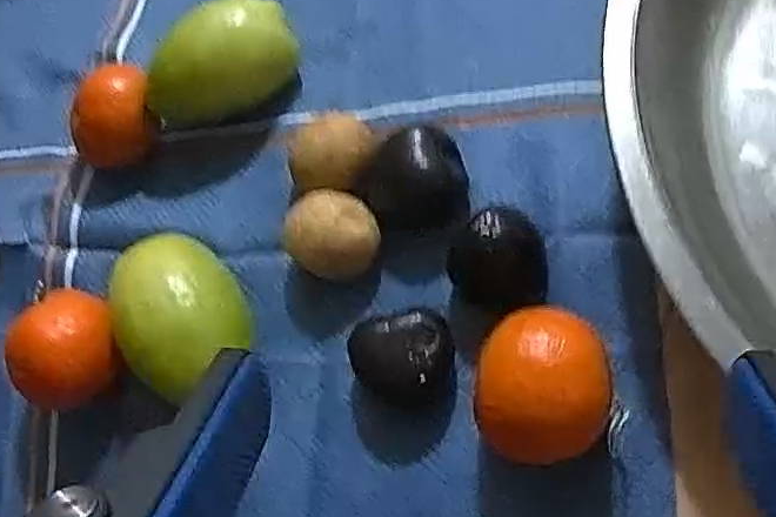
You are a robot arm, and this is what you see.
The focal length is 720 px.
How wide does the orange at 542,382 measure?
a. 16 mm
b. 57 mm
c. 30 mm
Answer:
c
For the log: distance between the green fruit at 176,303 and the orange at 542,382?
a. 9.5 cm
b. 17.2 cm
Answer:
a
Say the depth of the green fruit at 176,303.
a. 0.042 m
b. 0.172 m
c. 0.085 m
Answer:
b
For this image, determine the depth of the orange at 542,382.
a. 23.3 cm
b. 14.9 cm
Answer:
b
